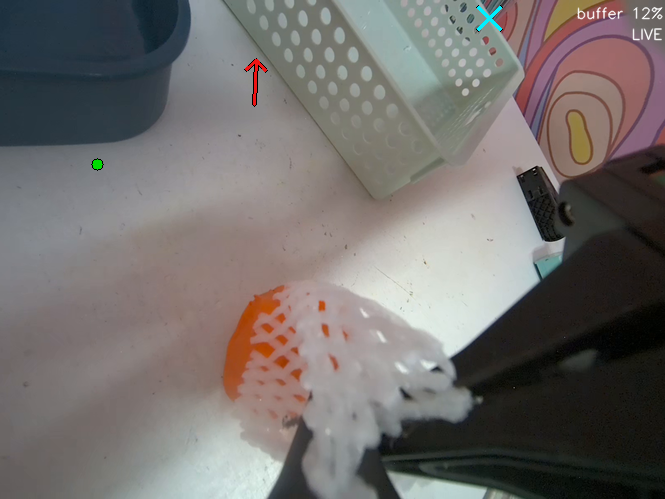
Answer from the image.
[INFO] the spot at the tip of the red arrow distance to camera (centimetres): 23.1
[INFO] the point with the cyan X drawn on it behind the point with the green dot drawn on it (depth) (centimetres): 16.3
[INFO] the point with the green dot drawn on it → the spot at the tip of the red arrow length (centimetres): 14.6
